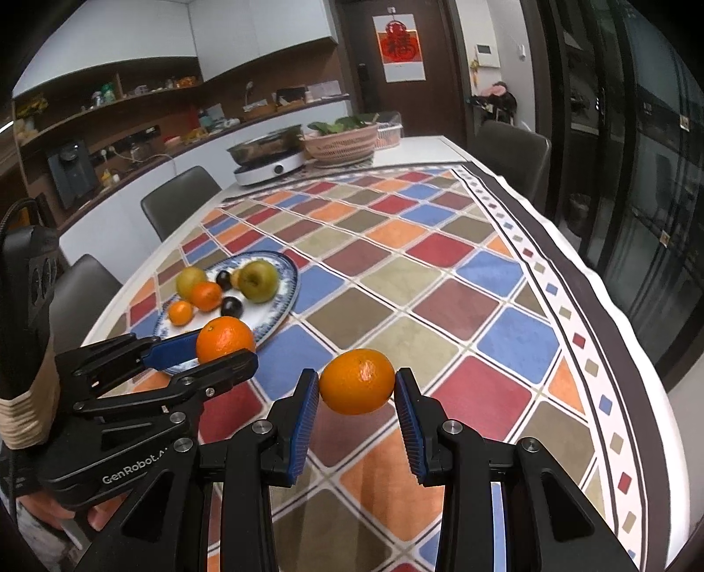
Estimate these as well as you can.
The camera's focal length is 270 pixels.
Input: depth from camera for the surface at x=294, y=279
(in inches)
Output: 12.0 inches
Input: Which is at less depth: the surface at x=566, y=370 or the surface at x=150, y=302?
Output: The surface at x=566, y=370
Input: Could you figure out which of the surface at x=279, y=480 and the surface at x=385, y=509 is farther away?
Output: The surface at x=385, y=509
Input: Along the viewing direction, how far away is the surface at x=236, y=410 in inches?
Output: 8.1 inches
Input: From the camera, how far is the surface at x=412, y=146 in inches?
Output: 32.4 inches
